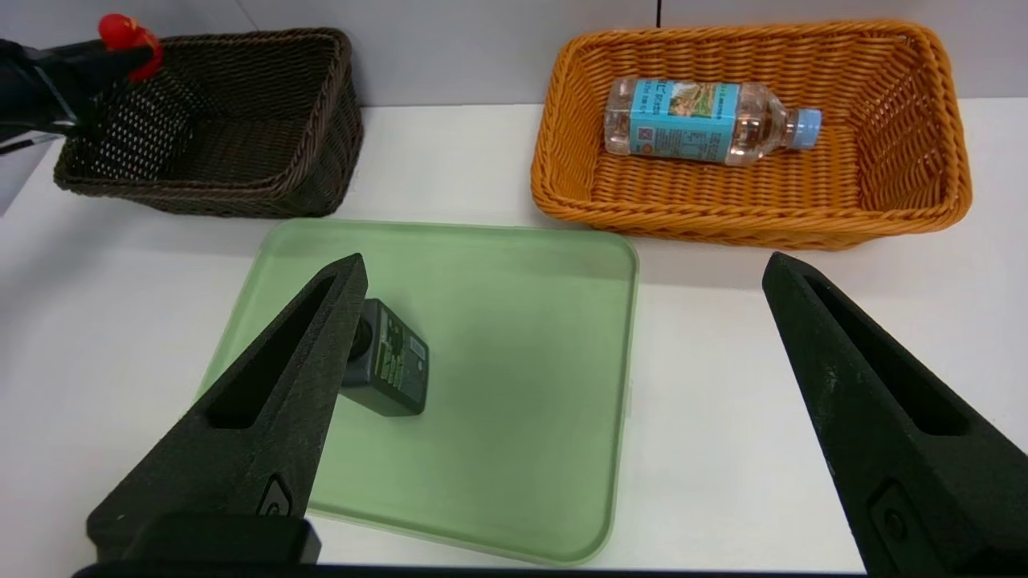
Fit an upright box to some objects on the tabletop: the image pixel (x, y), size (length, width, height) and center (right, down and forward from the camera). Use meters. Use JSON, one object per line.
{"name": "orange wicker basket", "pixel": [889, 158], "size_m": [0.298, 0.201, 0.088], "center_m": [0.177, -0.113, 0.435]}

